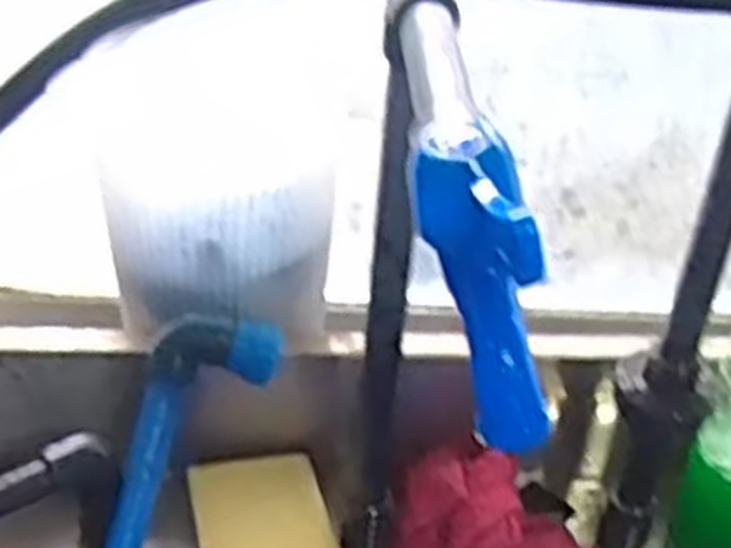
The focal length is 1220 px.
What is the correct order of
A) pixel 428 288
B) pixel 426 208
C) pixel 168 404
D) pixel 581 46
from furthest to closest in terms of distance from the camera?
pixel 428 288 > pixel 581 46 > pixel 168 404 > pixel 426 208

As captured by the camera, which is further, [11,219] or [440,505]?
[11,219]

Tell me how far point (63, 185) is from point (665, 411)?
417 mm

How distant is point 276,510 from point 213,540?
40 millimetres

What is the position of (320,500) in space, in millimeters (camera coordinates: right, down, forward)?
(-26, 131, 702)

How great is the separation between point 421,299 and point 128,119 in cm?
26.4

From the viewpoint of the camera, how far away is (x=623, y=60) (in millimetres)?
745

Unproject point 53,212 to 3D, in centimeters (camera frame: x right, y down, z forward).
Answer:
(-20.8, -4.1, 81.2)

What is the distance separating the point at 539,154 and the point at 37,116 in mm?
318

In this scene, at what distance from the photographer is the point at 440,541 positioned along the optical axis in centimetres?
68.7

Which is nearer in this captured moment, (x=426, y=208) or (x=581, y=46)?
(x=426, y=208)

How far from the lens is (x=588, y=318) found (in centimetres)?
83.8

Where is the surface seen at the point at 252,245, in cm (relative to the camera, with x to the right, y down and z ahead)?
(-6.2, -1.6, 66.5)

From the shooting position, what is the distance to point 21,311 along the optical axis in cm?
83.7

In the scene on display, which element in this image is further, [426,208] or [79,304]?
[79,304]

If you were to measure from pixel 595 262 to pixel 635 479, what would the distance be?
19.9cm

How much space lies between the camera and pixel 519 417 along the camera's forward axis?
33.5 cm

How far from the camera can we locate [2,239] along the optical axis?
2.679ft

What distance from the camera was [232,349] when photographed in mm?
671

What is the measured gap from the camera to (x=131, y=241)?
0.69 metres

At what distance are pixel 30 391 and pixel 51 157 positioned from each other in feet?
0.56

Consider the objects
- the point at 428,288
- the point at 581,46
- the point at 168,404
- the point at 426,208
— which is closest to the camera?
the point at 426,208

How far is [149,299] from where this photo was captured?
2.336 ft
